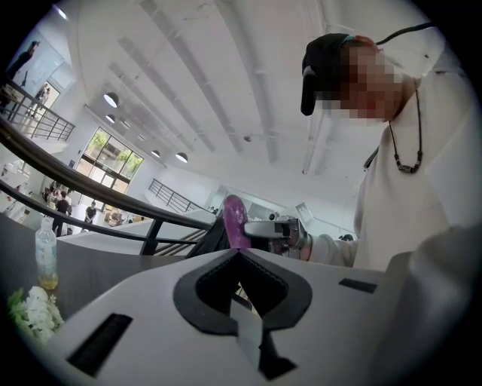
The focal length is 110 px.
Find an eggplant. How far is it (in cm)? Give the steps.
Location: (235, 220)
Endpoints: (224, 224), (246, 220)
Size in pixels = sqrt((246 - 224)^2 + (224 - 220)^2) = 22 px
Physical size ≈ 3.9 cm
Distance = focal length * physical size / size in pixels = 110 * 3.9 / 22 = 19.5 cm
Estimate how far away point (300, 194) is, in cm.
330.5
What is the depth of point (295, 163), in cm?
346.4
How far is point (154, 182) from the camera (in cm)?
598.6
